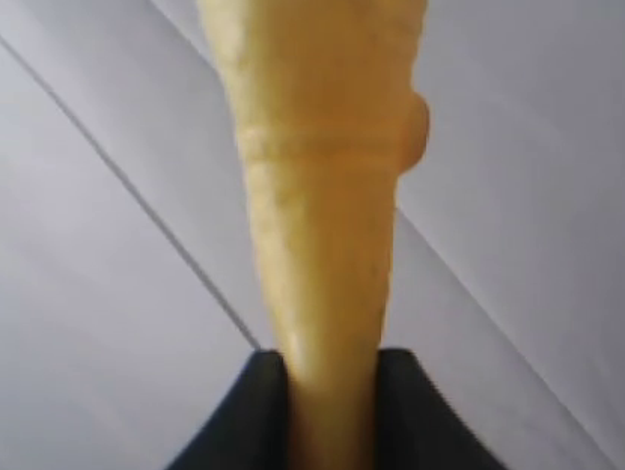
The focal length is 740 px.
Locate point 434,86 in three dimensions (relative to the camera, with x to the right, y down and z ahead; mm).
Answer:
(58, -70, 346)

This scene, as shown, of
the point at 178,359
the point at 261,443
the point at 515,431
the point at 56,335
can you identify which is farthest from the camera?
the point at 56,335

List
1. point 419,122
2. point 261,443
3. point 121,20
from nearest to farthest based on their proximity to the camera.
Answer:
point 261,443 → point 419,122 → point 121,20

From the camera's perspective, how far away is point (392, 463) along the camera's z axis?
92mm

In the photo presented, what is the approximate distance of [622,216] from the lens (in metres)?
0.338

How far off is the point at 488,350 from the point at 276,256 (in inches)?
12.47

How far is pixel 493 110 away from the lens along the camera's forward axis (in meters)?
0.339

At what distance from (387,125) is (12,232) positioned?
1.465 feet

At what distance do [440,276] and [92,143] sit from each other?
21.5cm

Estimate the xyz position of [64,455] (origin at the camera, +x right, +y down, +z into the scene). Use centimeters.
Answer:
(-19.7, 17.5, 60.6)

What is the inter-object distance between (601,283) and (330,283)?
28.9cm

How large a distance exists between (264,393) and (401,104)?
46 millimetres

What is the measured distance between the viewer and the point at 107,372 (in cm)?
53.3

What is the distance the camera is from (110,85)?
415 mm

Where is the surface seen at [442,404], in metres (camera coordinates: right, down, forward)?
(0.017, 0.022, 0.097)

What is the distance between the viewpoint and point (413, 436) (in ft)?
0.292

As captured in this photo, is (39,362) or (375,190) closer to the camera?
(375,190)

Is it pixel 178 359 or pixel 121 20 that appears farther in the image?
pixel 178 359

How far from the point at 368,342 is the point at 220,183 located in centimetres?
32.0

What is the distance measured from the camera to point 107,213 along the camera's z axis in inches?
18.09

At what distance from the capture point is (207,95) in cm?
39.6

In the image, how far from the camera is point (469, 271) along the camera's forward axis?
0.383 meters
